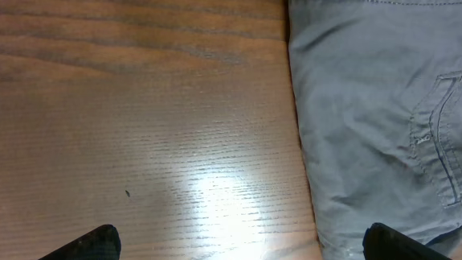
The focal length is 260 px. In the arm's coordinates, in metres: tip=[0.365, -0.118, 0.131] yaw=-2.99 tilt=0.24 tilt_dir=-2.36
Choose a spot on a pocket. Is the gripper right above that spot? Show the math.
Pocket: at (426, 146)
Going straight down, the gripper lands at: (210, 134)
Error right in the picture ≈ 0.225 m
Error up in the picture ≈ -0.022 m
Picture right, in the arm's axes = (cos(yaw), sin(yaw)) = (cos(-2.99), sin(-2.99)) = (-0.989, -0.151)
Picture up, in the arm's axes = (-sin(yaw), cos(yaw)) = (0.151, -0.989)
Move = error right * picture right + error up * picture up = 0.225 * (-0.989, -0.151) + (-0.022) * (0.151, -0.989) = (-0.226, -0.012) m
Target = tip + move = (0.365, -0.118) + (-0.226, -0.012) = (0.139, -0.130) m
Length of the move = sqrt((-0.226)^2 + (-0.012)^2) = 0.226 m
Lined up (within 0.02 m)? 0.226 >= 0.02, so no
